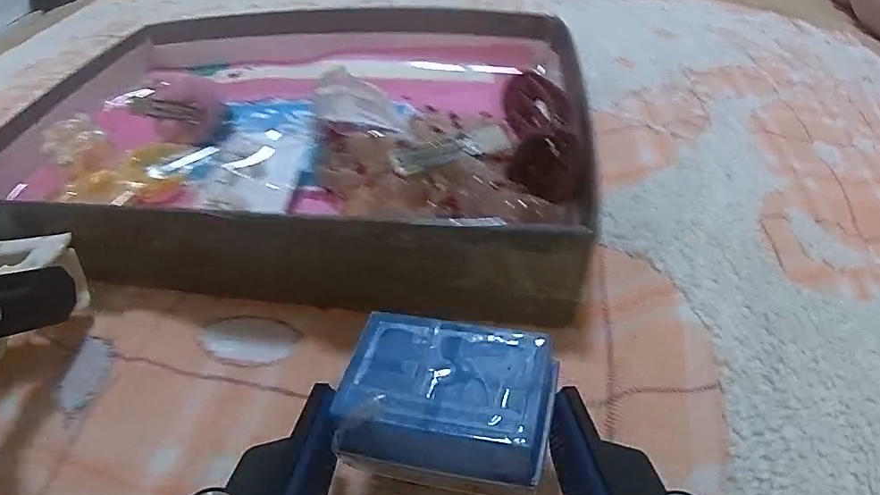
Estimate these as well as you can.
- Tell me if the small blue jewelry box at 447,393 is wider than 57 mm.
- nope
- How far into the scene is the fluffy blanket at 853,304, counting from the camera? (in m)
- 0.168 m
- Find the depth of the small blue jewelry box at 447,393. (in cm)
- 10.3 cm
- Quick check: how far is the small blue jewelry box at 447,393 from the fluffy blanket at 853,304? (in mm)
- 169 mm
